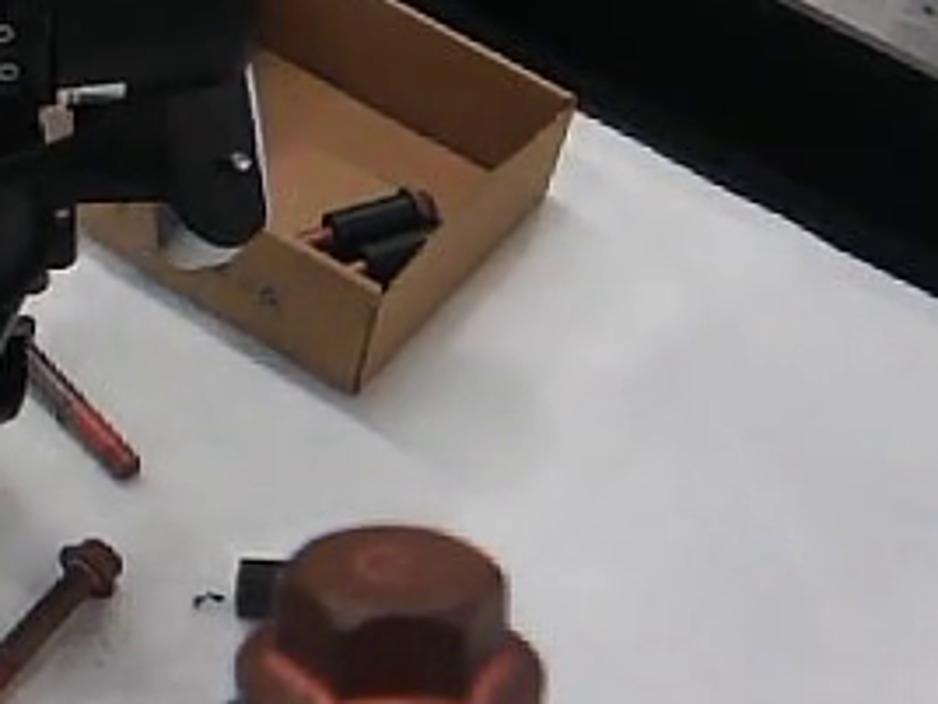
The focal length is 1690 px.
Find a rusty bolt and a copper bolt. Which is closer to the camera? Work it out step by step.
Rusty bolt: at (386, 649), depth ≈ 10.1 cm
Copper bolt: at (92, 565), depth ≈ 52.1 cm
Comparison: 10.1 < 52.1
Closer: rusty bolt
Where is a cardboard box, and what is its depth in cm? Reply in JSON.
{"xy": [379, 99], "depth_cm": 71.2}
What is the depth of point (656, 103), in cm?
76.8
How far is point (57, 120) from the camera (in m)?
0.40
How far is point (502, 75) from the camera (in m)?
0.67
